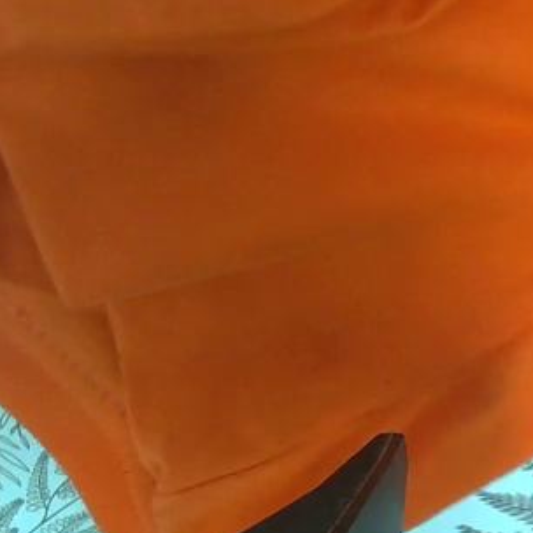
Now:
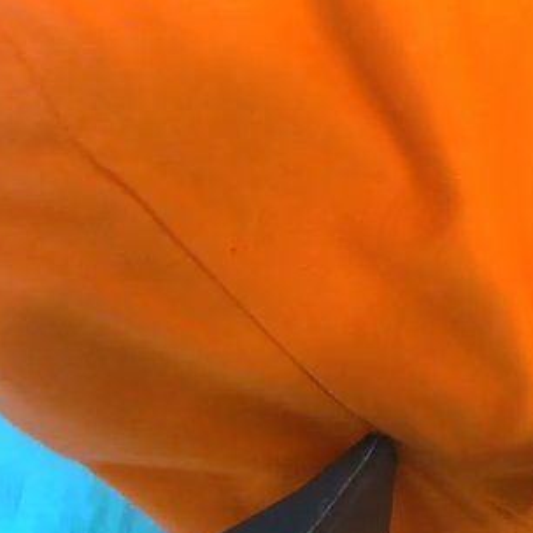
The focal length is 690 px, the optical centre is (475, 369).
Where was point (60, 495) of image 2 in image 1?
out of view
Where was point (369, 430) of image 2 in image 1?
moved
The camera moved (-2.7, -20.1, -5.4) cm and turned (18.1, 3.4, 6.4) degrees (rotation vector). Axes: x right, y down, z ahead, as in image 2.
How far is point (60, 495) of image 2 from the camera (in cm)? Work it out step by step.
In image 1: out of view, so can't triangulate
Depth ≈ 13.9 cm
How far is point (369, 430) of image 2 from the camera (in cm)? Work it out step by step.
In image 1: it moved, so can't triangulate
Depth ≈ 14.2 cm
